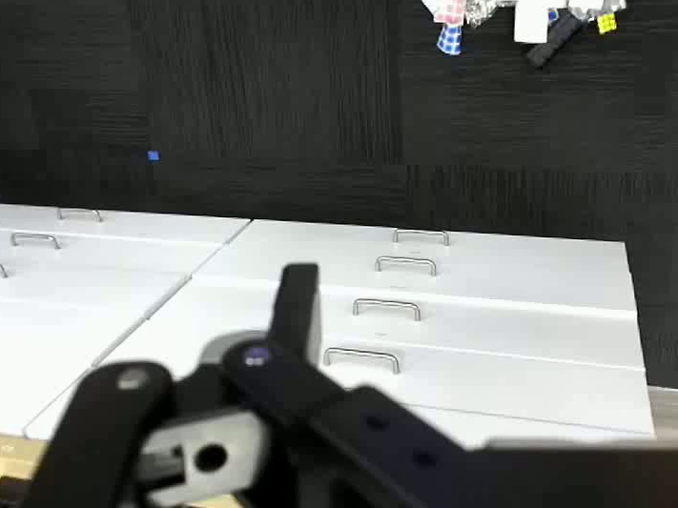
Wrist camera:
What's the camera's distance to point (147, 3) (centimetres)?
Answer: Depth: 153.7 centimetres.
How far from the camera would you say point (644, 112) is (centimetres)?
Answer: The depth is 132.9 centimetres.
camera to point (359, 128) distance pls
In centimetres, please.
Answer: Roughly 152.0 centimetres.
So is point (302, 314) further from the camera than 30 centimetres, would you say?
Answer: No
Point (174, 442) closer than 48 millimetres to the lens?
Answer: No
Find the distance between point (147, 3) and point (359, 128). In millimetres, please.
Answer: Estimated: 539 millimetres.
